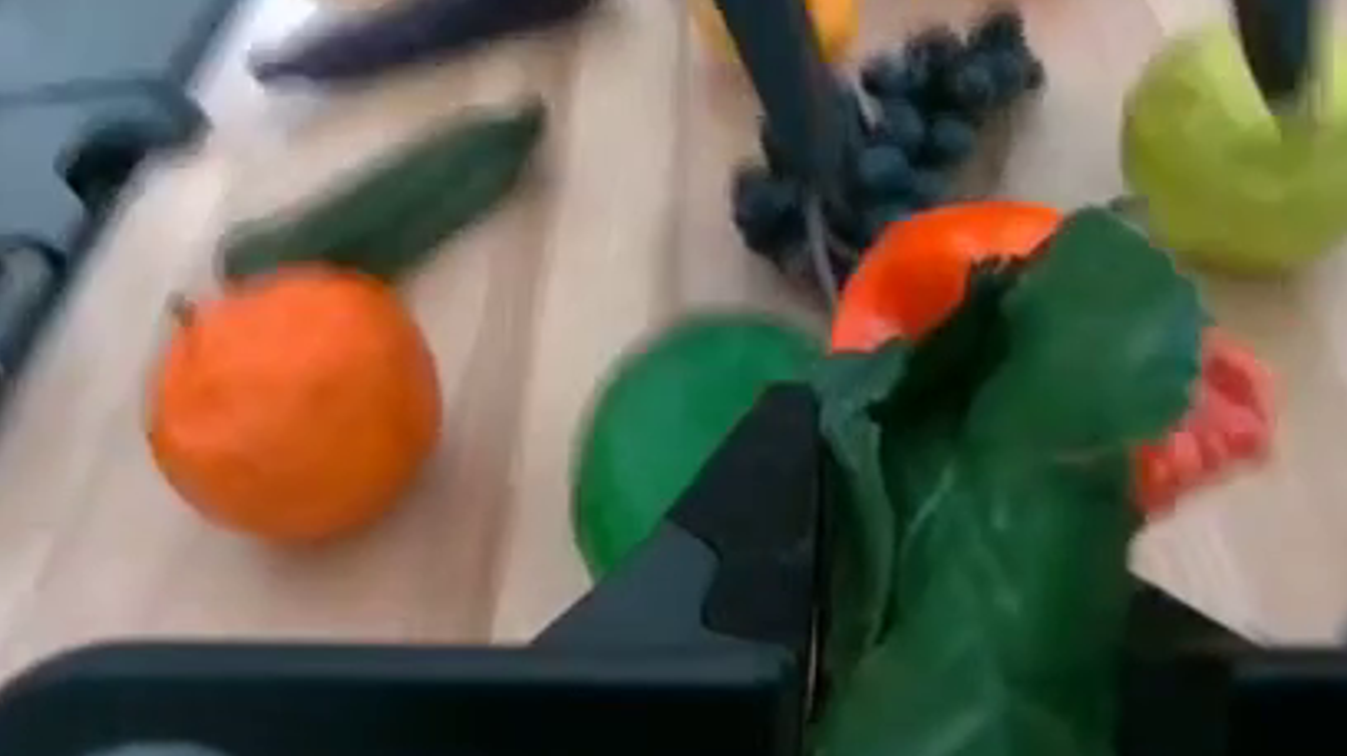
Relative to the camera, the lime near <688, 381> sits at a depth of 25 centimeters.
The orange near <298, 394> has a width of 7 centimeters.
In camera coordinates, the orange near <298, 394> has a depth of 26 centimeters.
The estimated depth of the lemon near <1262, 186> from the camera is 29 centimeters.
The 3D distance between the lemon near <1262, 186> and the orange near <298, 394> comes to 26 centimeters.
